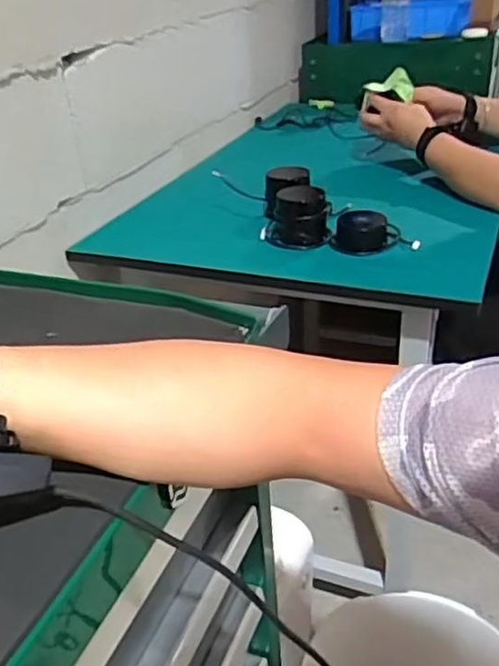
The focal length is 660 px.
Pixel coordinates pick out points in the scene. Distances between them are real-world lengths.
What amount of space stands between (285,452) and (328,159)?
1061 mm

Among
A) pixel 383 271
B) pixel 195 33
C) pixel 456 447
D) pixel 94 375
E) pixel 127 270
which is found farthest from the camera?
pixel 195 33

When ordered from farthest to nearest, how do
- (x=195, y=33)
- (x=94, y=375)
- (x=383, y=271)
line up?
(x=195, y=33), (x=383, y=271), (x=94, y=375)

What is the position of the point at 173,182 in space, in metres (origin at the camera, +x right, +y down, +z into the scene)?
(-0.142, -0.279, 1.223)

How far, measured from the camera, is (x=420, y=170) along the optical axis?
119.7cm

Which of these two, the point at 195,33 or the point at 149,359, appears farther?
the point at 195,33

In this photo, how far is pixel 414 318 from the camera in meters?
0.896

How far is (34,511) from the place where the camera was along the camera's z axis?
348 millimetres

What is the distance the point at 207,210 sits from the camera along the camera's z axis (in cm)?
112.8

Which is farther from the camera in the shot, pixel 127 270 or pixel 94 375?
pixel 127 270

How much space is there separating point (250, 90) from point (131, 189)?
1.837ft

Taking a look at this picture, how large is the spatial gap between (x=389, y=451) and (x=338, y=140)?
1.115 meters

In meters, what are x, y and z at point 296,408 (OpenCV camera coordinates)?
(0.026, 0.041, 0.358)

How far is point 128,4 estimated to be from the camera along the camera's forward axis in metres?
1.158

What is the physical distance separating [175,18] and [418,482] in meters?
1.173

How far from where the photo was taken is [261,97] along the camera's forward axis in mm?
1617

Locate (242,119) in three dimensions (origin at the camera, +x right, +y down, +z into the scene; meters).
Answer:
(-0.018, -0.491, 1.516)

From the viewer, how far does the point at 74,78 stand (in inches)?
38.82

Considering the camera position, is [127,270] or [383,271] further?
[127,270]

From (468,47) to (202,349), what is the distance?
150.9 cm

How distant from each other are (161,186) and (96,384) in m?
0.920

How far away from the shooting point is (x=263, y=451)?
0.360 metres

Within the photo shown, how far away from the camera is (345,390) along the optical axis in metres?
0.364
